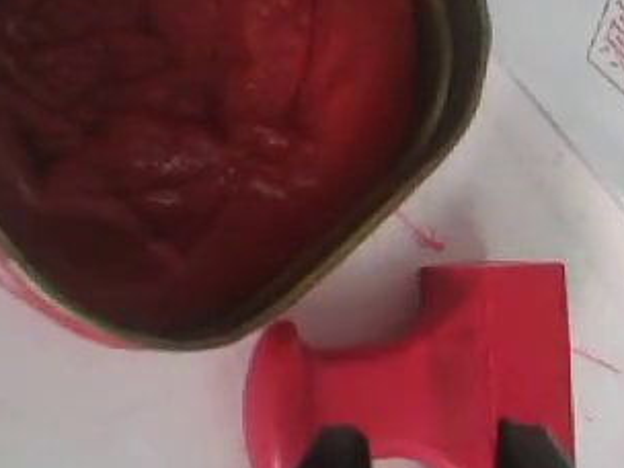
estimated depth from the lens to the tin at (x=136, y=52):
14.1 cm
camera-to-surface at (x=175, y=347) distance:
12.8 cm
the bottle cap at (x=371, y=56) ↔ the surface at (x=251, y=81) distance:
no bottle cap in this image
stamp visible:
true
